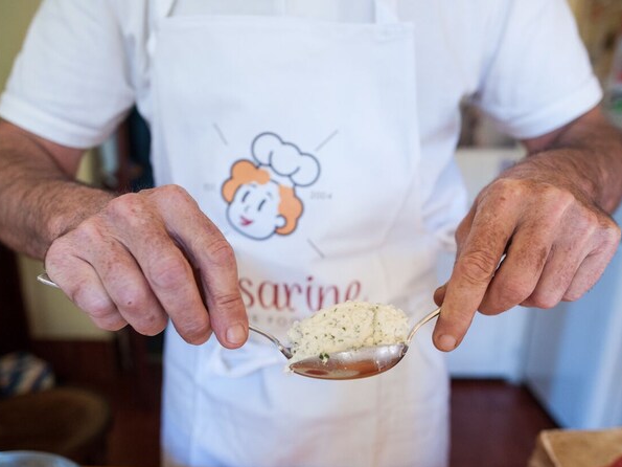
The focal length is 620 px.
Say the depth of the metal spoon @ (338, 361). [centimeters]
Approx. 31.7 cm
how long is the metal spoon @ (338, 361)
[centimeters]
Approx. 19.0 cm
